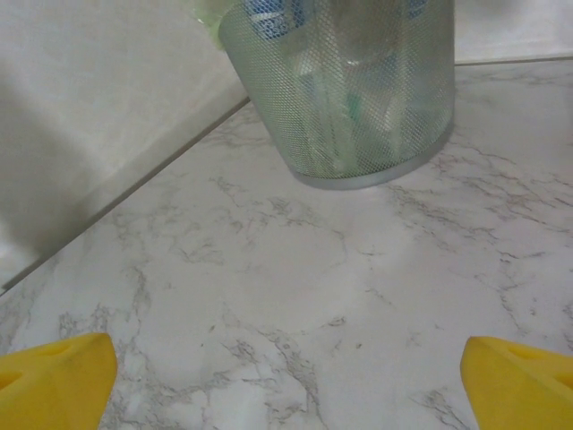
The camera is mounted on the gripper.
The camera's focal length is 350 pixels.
Point x=352, y=165 sits deeper in the scene than point x=219, y=334, by 60mm.
A string stretched from the bin at x=358, y=125 to point x=224, y=247 would measure 194mm.
The depth of the bin at x=358, y=125 is 333mm.
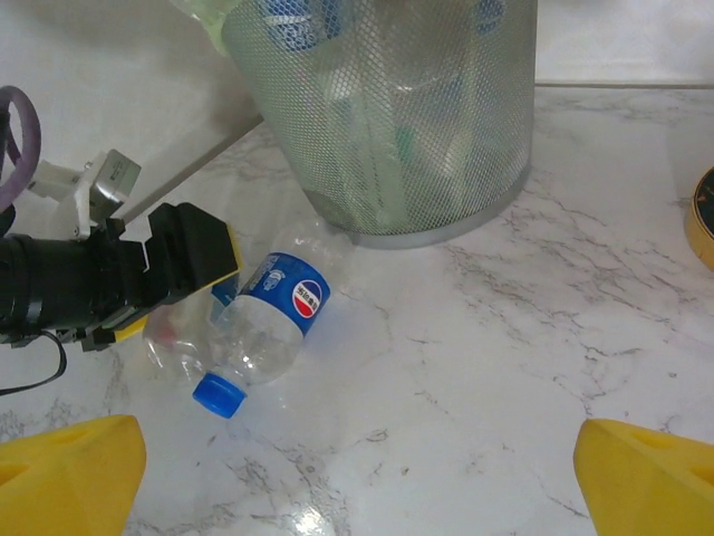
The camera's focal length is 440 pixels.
Point x=596, y=64 sits deeper in the scene than point x=611, y=188, by 105mm.
A string stretched from point x=374, y=312 to point x=611, y=188 would measure 215mm.
The depth of the bin at x=425, y=145 is 300mm.
